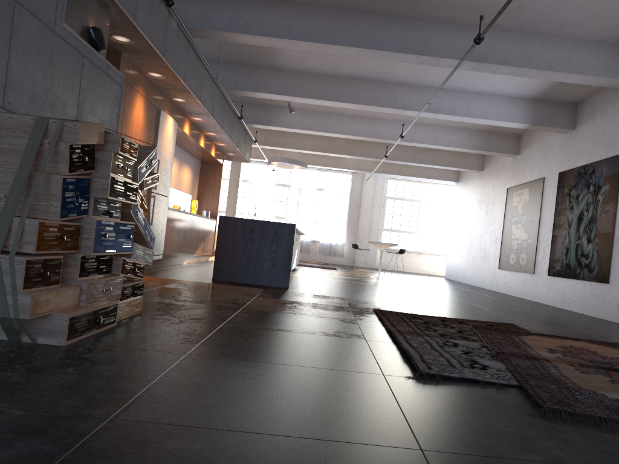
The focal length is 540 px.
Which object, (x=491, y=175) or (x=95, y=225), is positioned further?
(x=491, y=175)

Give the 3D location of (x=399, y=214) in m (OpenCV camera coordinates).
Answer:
(2.76, -1.22, 22.08)

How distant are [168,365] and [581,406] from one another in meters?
2.07

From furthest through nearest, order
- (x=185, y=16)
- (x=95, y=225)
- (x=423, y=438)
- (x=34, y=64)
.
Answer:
(x=185, y=16) → (x=34, y=64) → (x=95, y=225) → (x=423, y=438)

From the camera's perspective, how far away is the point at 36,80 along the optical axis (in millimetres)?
3766

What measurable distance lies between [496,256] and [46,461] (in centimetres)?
1366

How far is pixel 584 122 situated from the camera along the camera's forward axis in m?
10.1

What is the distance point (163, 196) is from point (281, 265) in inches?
94.5

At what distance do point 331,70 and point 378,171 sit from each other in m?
9.13

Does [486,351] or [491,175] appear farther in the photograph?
[491,175]

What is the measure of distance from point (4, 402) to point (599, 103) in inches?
401

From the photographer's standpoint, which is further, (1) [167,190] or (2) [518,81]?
(2) [518,81]

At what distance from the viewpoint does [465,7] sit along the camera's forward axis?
6.96 metres

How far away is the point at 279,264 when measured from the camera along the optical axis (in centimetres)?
795

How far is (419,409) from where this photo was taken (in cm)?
241

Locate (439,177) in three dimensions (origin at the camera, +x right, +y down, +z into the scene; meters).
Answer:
(3.80, -2.36, 19.06)

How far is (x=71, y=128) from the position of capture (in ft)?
9.65

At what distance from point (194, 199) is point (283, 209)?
28.7 feet

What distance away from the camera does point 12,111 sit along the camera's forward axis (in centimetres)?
353

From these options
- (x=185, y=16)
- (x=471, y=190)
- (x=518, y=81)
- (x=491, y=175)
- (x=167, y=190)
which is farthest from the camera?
(x=471, y=190)

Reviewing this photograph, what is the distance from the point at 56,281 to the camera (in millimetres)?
2965

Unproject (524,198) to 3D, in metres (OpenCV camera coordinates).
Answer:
(4.53, -1.07, 12.63)

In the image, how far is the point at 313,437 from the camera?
1.91 metres
